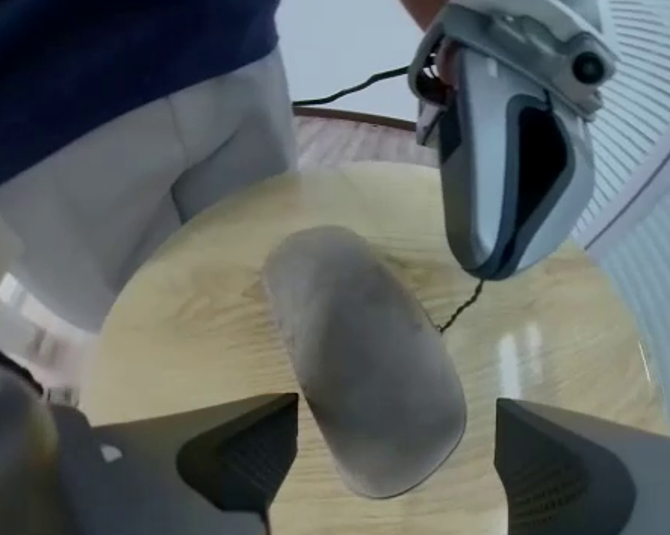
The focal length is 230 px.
Relative to the camera, point x=422, y=182 sits at a depth of 28 centimeters.
Measured from the camera, point x=378, y=123 is 213 centimeters away.
Of point x=247, y=268 and point x=307, y=139, the lower depth value goes to point x=247, y=268.
The z-distance from the camera to point x=194, y=228 is 25 centimeters.
From the lens, point x=552, y=371 is about 12 centimeters away.
